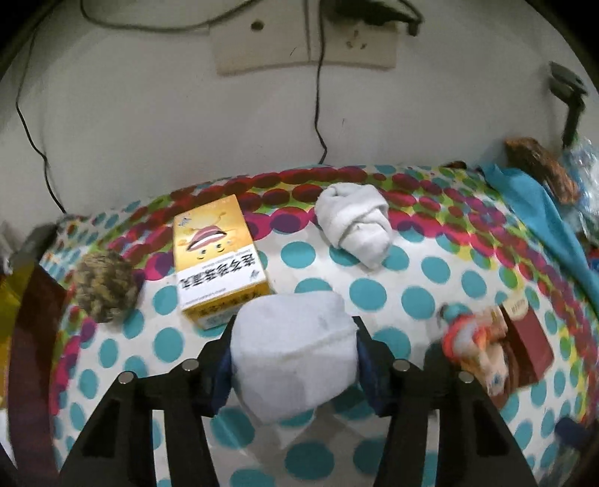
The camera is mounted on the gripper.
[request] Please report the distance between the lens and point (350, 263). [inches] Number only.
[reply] 6.2
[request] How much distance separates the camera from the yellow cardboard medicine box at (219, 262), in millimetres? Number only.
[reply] 127
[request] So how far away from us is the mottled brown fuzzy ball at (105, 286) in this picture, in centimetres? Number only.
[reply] 11.3
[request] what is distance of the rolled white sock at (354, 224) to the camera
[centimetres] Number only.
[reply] 14.1
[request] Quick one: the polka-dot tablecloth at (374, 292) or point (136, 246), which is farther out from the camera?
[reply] point (136, 246)
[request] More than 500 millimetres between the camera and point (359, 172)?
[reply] no
